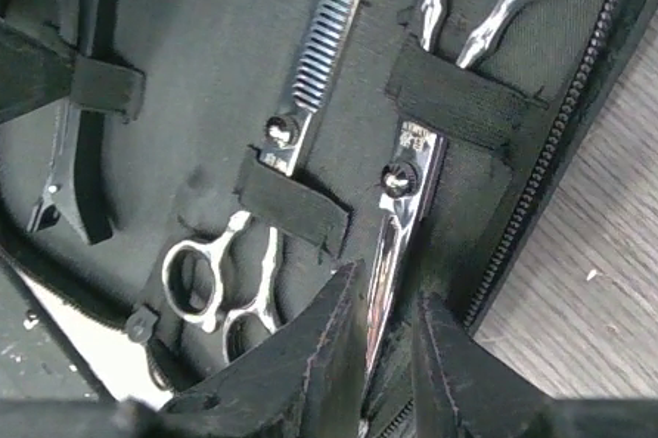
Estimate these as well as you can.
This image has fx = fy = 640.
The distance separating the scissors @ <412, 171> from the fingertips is 3.3 centimetres.
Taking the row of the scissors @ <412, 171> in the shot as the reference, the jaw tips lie below it.
